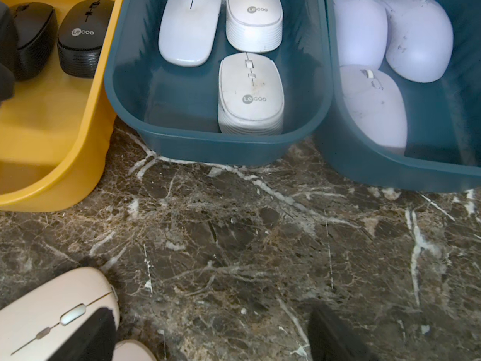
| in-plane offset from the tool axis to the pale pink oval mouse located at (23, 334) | 4.7 inches left, 2.7 inches down |
